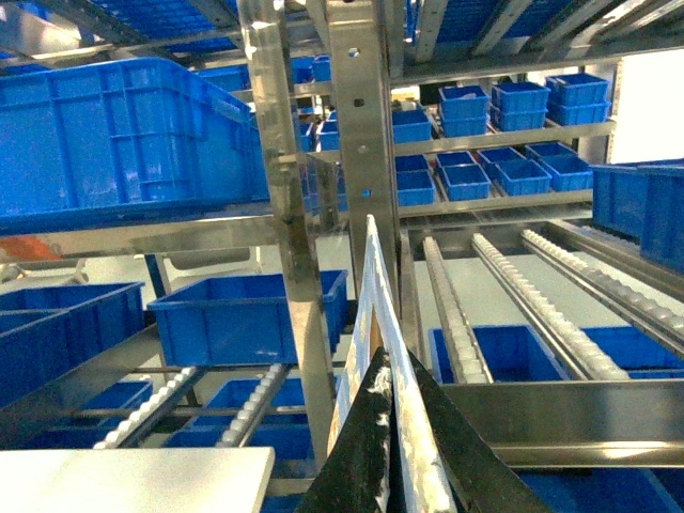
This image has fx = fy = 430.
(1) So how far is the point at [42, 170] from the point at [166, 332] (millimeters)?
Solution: 620 mm
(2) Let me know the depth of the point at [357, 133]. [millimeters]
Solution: 461 mm
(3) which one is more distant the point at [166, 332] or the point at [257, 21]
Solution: the point at [166, 332]
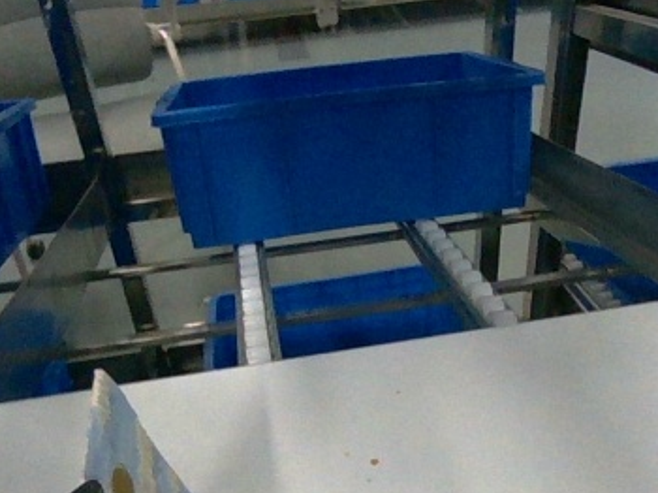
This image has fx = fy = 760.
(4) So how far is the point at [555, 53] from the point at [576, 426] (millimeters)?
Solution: 797 mm
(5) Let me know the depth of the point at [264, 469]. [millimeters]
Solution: 451 mm
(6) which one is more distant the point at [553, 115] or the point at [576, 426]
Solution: the point at [553, 115]
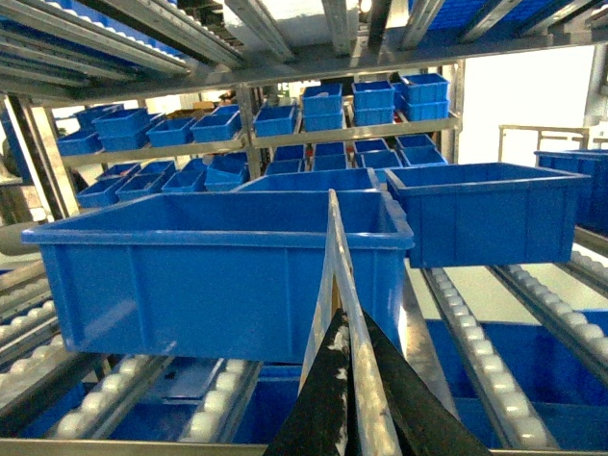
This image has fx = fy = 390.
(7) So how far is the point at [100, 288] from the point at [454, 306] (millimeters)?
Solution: 521 mm
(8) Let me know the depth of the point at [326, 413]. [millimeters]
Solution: 64 mm
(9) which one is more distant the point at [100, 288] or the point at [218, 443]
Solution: the point at [100, 288]
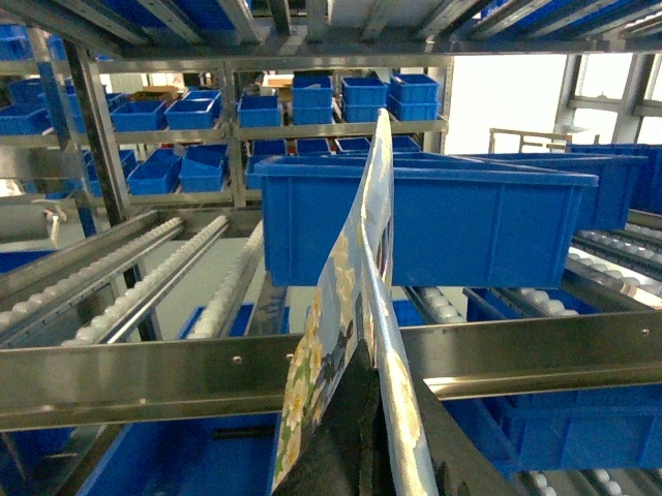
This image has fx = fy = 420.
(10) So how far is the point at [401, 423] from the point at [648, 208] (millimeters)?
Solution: 1231 mm
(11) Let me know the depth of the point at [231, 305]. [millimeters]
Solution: 633 mm
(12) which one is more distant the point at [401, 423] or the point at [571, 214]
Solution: the point at [571, 214]
